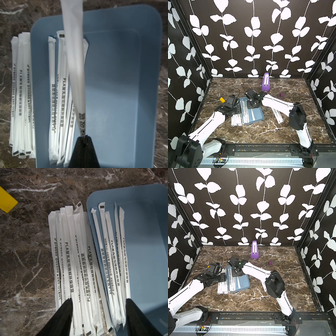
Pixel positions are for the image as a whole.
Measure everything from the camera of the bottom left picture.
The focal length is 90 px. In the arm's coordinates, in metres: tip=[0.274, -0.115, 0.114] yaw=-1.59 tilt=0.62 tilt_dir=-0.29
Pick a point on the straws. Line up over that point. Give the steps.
Straws: at (69, 262)
Spot straight below the gripper: (88, 282)
Offset right in the picture ≈ -0.037 m
Offset up in the picture ≈ 0.037 m
Picture right, in the arm's axes = (cos(yaw), sin(yaw)) = (cos(-1.59), sin(-1.59)) = (-0.019, -1.000)
Picture up, in the arm's axes = (-sin(yaw), cos(yaw)) = (1.000, -0.019)
Move = offset right * picture right + offset up * picture up = -0.037 * (-0.019, -1.000) + 0.037 * (1.000, -0.019) = (0.038, 0.036) m
Target = tip + move = (0.274, -0.115) + (0.038, 0.036) = (0.312, -0.079) m
Distance to move = sqrt(0.038^2 + 0.036^2) = 0.052 m
Lined up already (within 0.02 m)? 0.052 >= 0.02, so no
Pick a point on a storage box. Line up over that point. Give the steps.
Storage box: at (146, 255)
Spot straight below the gripper: (88, 282)
Offset right in the picture ≈ 0.136 m
Offset up in the picture ≈ 0.052 m
Picture right, in the arm's axes = (cos(yaw), sin(yaw)) = (cos(-1.59), sin(-1.59)) = (-0.019, -1.000)
Picture up, in the arm's axes = (-sin(yaw), cos(yaw)) = (1.000, -0.019)
Move = offset right * picture right + offset up * picture up = 0.136 * (-0.019, -1.000) + 0.052 * (1.000, -0.019) = (0.049, -0.137) m
Target = tip + move = (0.274, -0.115) + (0.049, -0.137) = (0.323, -0.252) m
Distance to move = sqrt(0.049^2 + (-0.137)^2) = 0.145 m
Lined up already (within 0.02 m)? 0.145 >= 0.02, so no
